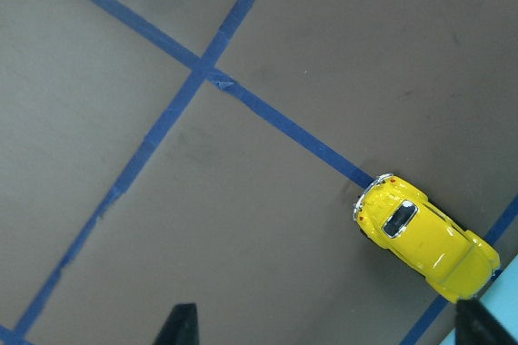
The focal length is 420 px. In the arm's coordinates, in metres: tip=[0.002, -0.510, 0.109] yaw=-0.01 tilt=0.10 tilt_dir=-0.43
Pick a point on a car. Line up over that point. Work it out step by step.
Car: pixel (394, 214)
Spot straight below the gripper: (295, 220)
Error right in the image ≈ 0.055 m
Error up in the image ≈ 0.011 m
Image right, in the arm's axes = (cos(yaw), sin(yaw)) = (cos(-0.01), sin(-0.01)) = (1.000, -0.010)
Image up, in the arm's axes = (-sin(yaw), cos(yaw)) = (0.010, 1.000)
Move = error right × image right + error up × image up = 0.055 × (1.000, -0.010) + 0.011 × (0.010, 1.000) = (0.055, 0.010) m
Goal = tip + move = (0.002, -0.510) + (0.055, 0.010) = (0.057, -0.500) m
Distance to move = √(0.055² + 0.010²) = 0.056 m
Lined up already (within 0.02 m)? 0.056 ≥ 0.02, so no
